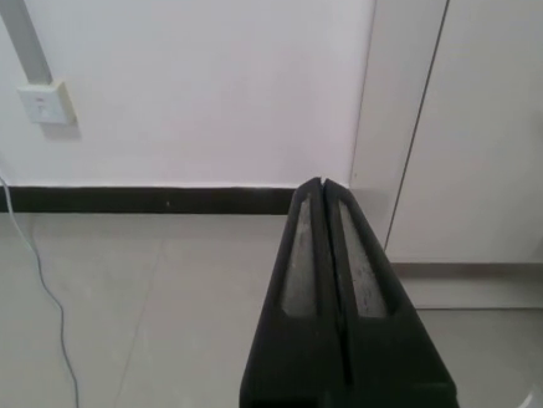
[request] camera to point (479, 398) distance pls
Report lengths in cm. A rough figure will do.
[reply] The camera is 68 centimetres from point (479, 398).
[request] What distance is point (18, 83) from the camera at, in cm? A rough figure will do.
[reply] About 78 centimetres from the camera.
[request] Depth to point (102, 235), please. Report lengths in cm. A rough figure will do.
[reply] Close to 92 centimetres.
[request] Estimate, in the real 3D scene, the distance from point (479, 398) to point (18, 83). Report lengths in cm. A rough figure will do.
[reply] Roughly 101 centimetres in a straight line.
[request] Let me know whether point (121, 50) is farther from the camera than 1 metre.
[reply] No.
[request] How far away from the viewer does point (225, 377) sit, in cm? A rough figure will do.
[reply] Around 70 centimetres.
